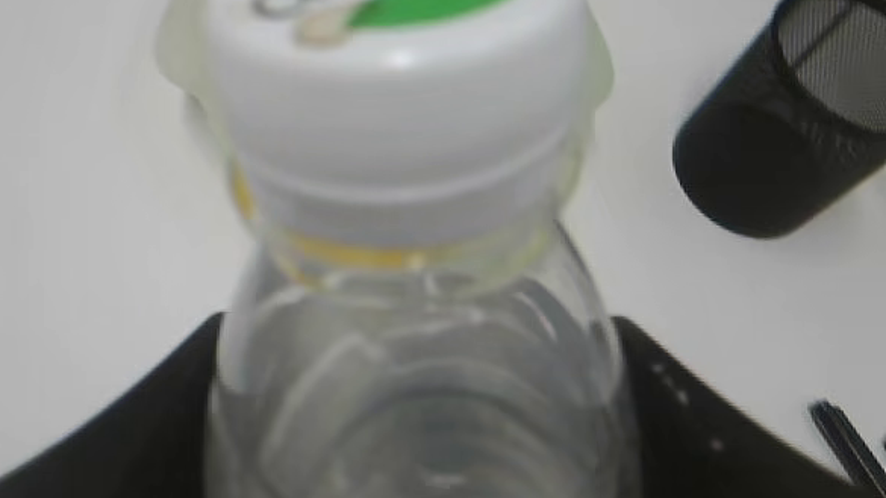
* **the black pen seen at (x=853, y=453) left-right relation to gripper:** right
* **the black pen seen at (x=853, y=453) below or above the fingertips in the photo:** below
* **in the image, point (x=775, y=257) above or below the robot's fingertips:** above
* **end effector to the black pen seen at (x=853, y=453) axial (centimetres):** 16.7
